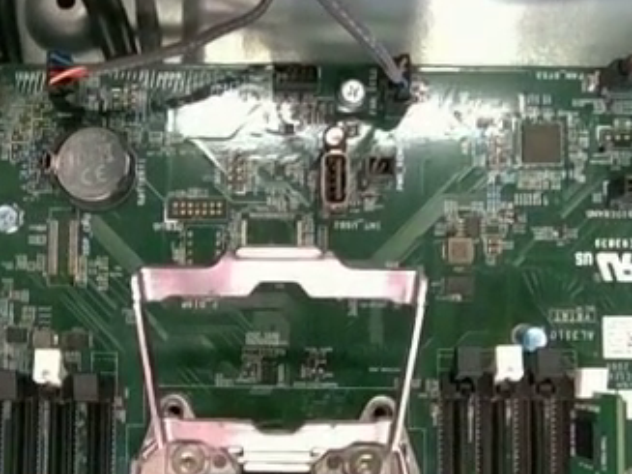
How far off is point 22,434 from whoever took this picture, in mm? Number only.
194
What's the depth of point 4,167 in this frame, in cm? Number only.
20.9
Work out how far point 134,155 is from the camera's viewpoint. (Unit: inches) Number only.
8.3
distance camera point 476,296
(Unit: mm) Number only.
210
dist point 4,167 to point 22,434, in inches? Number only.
2.9
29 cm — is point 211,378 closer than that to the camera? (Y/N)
Y.
